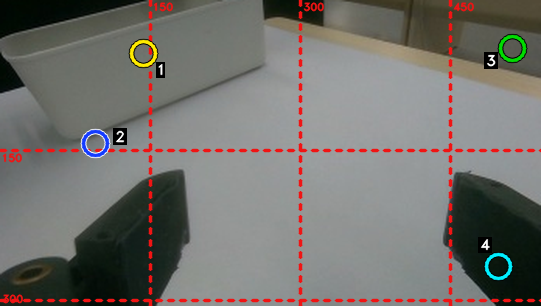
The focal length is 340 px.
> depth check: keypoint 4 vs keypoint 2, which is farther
keypoint 2
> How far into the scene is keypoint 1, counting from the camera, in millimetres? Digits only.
358
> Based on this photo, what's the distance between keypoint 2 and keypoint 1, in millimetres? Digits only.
106
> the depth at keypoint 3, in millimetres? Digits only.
2023
